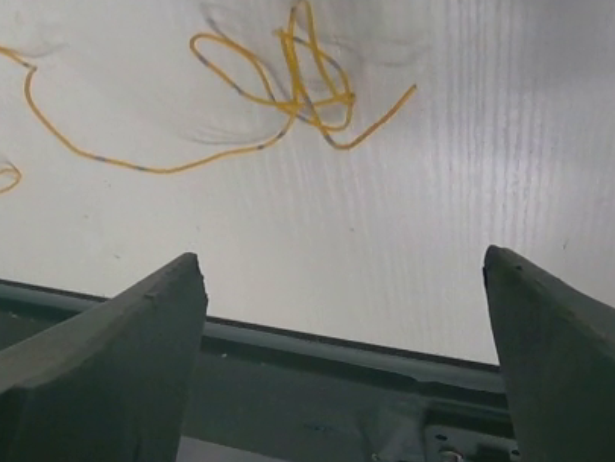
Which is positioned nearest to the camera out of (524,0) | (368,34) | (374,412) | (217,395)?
(524,0)

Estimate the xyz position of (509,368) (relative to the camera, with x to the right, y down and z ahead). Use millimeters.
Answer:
(44, 30, 129)

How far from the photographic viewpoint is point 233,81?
197 millimetres

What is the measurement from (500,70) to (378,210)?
76 millimetres

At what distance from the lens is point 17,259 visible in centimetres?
34.3

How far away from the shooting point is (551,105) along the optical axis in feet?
0.55

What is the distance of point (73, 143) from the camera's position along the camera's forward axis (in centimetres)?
24.9

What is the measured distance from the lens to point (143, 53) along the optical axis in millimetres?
201

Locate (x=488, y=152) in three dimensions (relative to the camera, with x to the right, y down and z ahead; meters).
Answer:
(0.058, -0.025, 0.187)

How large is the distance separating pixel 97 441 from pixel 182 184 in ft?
0.54

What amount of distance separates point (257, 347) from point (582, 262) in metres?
0.19

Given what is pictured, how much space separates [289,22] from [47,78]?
104mm

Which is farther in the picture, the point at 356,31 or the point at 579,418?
the point at 356,31

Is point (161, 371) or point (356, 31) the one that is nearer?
point (161, 371)

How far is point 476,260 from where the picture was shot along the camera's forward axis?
0.23 metres

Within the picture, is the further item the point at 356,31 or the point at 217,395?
the point at 217,395

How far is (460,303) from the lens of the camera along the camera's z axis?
0.25m

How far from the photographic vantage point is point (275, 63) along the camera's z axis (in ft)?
0.61

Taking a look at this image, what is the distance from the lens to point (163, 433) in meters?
0.12

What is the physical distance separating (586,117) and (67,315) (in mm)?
323

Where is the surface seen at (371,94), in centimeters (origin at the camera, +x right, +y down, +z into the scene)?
(2.0, -4.3, 18.4)

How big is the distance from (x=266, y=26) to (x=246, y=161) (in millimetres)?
60

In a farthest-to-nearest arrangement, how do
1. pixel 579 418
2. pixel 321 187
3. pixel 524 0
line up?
pixel 321 187 > pixel 524 0 > pixel 579 418
